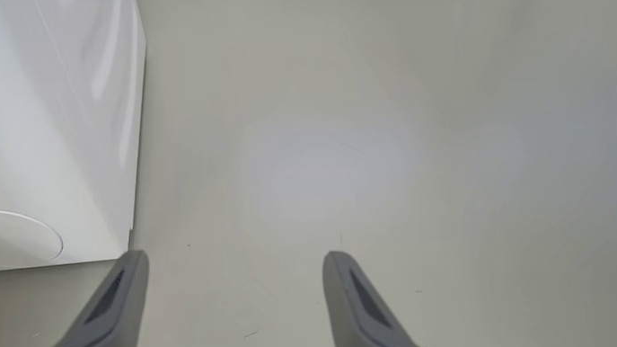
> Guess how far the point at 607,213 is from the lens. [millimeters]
The camera is 536mm from the point at 607,213.
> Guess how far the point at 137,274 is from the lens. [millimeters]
The camera is 86mm from the point at 137,274.
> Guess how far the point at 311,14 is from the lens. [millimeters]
The camera is 773mm from the point at 311,14.
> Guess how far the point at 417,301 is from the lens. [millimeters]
The camera is 452mm from the point at 417,301.
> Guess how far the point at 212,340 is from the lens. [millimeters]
The camera is 408mm from the point at 212,340.
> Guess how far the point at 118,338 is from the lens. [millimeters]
The camera is 71mm from the point at 118,338.
